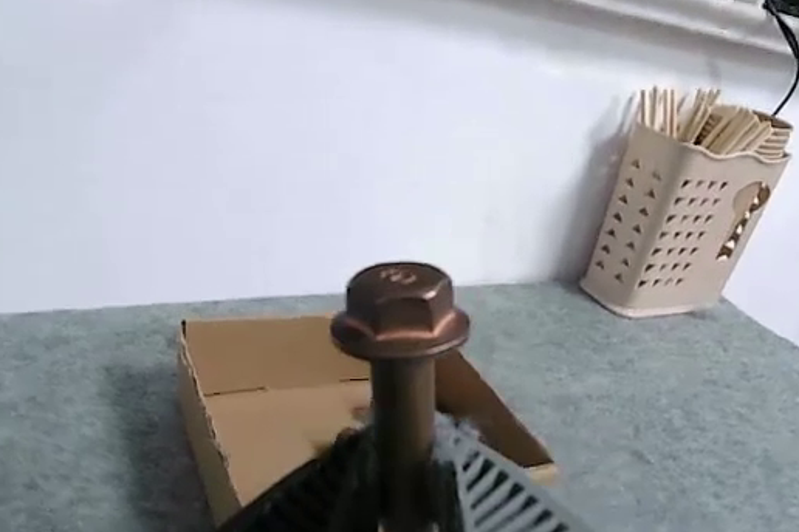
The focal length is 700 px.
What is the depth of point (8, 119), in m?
0.375
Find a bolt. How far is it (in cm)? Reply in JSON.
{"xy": [401, 320], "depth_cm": 10.3}
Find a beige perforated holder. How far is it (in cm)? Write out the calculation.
Location: (688, 206)
Edge pixels: (653, 314), (707, 152)
Apparent size = √((707 − 653)² + (314 − 152)²) = 171 px
Actual size ≈ 15.2 cm
Distance = focal length × actual size ÷ apparent size = 700 × 15.2 ÷ 171 = 62.2 cm
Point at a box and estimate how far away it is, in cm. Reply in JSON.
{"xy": [271, 392], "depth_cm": 41.4}
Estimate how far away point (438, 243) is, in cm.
57.3
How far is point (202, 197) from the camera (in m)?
0.452
